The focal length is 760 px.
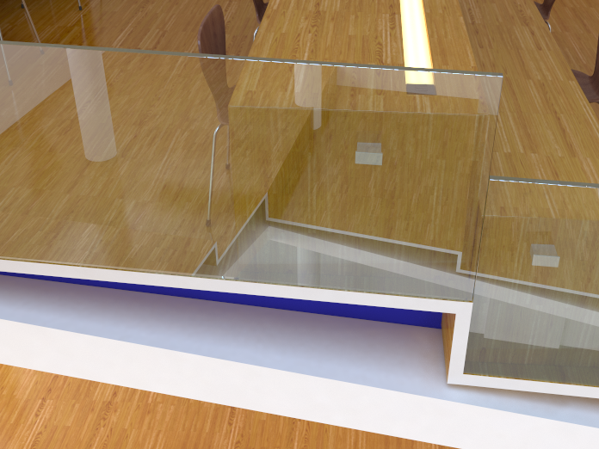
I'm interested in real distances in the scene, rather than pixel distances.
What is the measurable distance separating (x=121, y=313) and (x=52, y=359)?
0.29 m

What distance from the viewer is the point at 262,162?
88.4 inches

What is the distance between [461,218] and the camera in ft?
7.34

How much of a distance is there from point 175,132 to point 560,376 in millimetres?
1475

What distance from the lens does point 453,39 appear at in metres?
2.65

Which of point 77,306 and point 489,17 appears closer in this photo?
point 77,306

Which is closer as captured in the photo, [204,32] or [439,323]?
[204,32]

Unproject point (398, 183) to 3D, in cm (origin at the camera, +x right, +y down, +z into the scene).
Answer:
(29, -12, 221)

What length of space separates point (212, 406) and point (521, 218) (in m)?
4.02

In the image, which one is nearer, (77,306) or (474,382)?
(474,382)

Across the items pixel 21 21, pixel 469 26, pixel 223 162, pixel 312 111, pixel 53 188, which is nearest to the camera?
pixel 312 111

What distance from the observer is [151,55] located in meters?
2.11

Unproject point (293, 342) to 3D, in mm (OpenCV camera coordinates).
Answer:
(-21, 419, 2743)

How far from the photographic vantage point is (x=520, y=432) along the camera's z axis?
2607mm

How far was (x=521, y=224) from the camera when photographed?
87.1 inches

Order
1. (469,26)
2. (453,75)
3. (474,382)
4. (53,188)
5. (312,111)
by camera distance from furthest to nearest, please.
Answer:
(469,26)
(474,382)
(53,188)
(312,111)
(453,75)

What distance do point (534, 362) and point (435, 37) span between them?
117 cm

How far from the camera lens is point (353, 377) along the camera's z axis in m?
2.63

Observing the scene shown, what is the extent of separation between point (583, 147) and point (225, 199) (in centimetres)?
128

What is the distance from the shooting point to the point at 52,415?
5728 millimetres

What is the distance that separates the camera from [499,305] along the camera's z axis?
2.39m

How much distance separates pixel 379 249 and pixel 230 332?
2.32ft

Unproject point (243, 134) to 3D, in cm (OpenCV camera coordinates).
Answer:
(-16, -26, 220)
